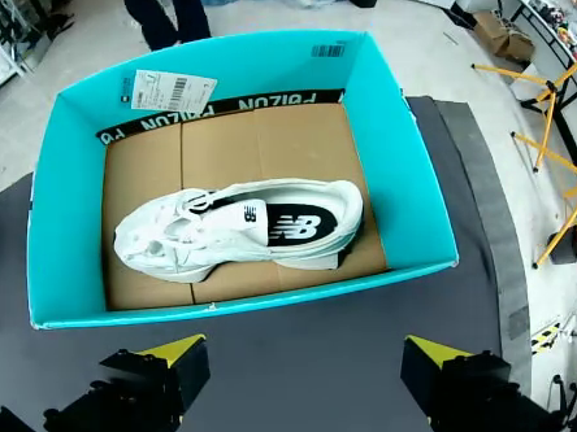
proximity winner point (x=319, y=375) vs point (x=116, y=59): point (x=319, y=375)
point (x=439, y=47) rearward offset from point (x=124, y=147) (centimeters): 123.9
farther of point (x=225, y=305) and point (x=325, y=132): point (x=325, y=132)
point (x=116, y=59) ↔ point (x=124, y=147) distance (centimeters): 181.9
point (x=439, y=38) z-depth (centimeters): 165.5
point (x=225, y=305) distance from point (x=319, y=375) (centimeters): 20.3
